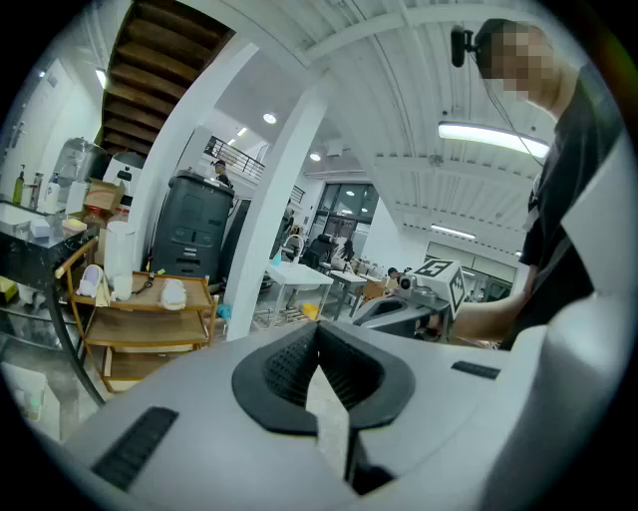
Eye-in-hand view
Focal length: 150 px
The range from the camera to point x=202, y=142 is 62.4 inches.
The range from the camera to point x=322, y=248 is 125.1 inches.
The range from the camera to point x=195, y=317 is 28.1 inches.
The range from the camera to point x=255, y=201 is 45.8 inches.
The range from the camera to point x=424, y=274 is 8.3 inches.
The range from the camera to point x=202, y=221 is 41.6 inches.
